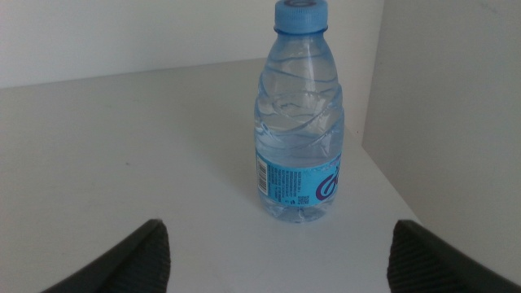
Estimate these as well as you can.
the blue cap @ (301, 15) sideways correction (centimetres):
right 1.6
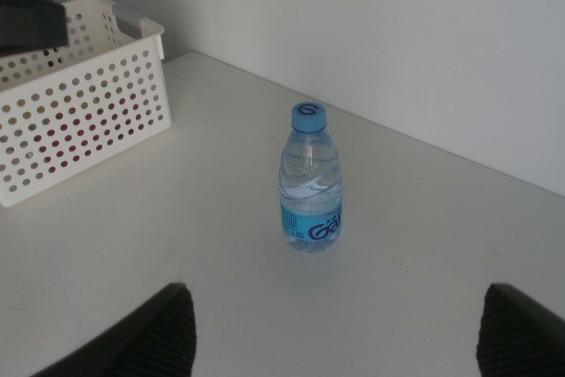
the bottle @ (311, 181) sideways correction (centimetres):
left 1.2
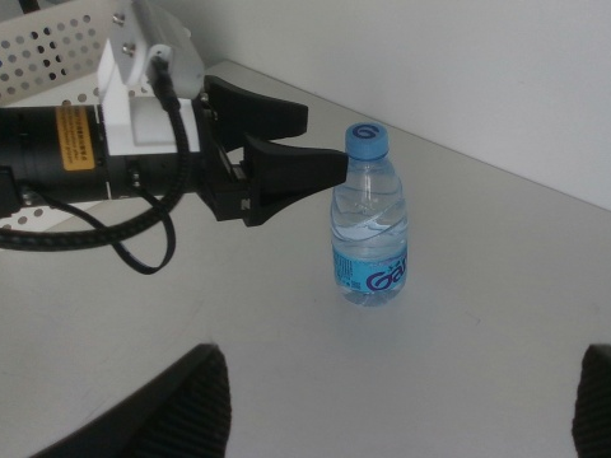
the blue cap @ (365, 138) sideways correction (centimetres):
left 1.5
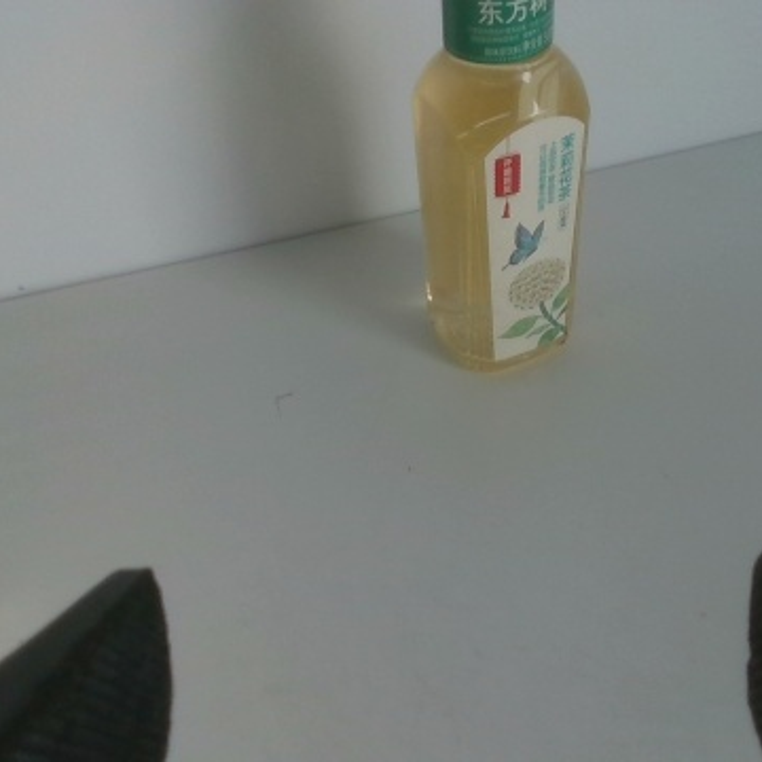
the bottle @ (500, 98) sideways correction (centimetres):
right 2.0
